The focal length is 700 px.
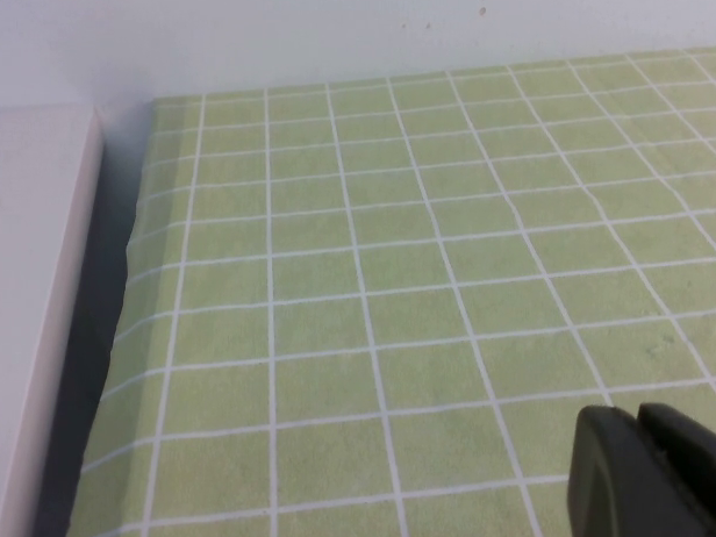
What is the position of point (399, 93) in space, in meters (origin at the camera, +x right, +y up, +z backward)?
(0.034, 0.145, -0.584)

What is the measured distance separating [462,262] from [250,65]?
28.3 cm

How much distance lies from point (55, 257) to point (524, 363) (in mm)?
292

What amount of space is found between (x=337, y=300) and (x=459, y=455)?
0.12 metres

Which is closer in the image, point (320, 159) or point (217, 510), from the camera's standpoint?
point (217, 510)

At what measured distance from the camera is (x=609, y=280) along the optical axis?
0.39 m

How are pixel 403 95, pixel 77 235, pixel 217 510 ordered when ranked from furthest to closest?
pixel 403 95 > pixel 77 235 > pixel 217 510

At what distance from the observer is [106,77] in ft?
1.90

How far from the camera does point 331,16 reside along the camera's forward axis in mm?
569

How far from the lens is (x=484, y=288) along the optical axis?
0.39 meters

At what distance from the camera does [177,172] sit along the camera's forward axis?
1.649ft

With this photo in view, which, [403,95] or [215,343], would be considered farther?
[403,95]

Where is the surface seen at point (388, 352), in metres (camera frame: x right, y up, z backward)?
(0.016, -0.043, -0.359)

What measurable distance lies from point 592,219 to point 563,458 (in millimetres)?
184

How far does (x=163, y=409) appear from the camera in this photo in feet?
1.10

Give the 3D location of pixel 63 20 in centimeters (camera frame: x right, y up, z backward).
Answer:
(-22.5, 19.0, -54.3)

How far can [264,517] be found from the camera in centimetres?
29.0

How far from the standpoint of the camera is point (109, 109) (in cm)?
59.5

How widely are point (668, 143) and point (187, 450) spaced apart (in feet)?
1.28

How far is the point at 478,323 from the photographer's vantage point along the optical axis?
0.37 m

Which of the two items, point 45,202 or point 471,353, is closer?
point 471,353

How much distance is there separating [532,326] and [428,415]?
8.2 cm

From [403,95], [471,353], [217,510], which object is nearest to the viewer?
[217,510]
